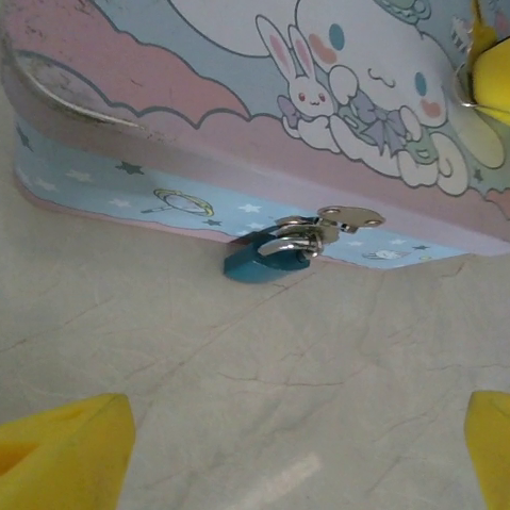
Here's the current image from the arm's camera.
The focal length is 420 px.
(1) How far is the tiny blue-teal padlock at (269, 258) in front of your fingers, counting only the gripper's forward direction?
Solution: Around 0.059 metres.
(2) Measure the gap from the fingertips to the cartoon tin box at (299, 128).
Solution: Around 0.066 metres.
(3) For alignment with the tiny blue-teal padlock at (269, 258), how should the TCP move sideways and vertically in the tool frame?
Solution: Left 0.009 metres / up 0.010 metres.
